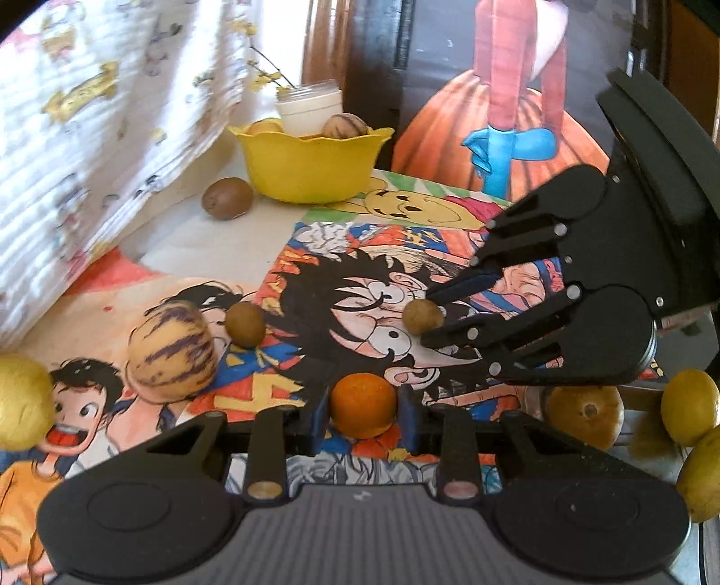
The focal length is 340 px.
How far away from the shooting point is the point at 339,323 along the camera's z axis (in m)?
0.23

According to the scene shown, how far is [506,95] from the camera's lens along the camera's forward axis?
60.9 cm

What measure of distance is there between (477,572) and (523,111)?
866 millimetres

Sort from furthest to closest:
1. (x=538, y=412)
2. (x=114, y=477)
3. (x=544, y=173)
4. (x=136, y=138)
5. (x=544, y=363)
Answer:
(x=544, y=173) → (x=136, y=138) → (x=538, y=412) → (x=544, y=363) → (x=114, y=477)

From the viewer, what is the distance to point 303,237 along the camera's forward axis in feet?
1.11

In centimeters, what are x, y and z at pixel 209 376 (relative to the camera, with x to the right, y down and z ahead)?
(-7.9, 3.3, 15.6)

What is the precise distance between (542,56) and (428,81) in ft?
0.99

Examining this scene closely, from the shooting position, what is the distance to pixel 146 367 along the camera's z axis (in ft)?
0.45

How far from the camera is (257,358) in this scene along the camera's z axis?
0.20 m

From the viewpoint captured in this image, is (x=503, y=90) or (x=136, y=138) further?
(x=503, y=90)

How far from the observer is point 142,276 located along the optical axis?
0.810 ft

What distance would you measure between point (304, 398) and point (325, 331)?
0.194 ft

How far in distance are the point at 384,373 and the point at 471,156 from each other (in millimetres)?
701

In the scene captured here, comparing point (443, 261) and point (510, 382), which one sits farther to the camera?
point (443, 261)

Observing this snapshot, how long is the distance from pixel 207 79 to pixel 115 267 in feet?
0.69

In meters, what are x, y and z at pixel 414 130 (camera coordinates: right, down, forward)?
(0.117, -0.421, 0.686)

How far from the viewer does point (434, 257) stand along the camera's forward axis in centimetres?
32.2

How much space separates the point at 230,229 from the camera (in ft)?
1.10

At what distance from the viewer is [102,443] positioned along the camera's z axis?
0.414 feet

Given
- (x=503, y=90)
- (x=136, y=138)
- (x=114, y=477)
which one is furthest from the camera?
(x=503, y=90)

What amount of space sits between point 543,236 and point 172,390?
21.2cm

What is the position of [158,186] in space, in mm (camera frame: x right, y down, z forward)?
(-186, -114, 247)
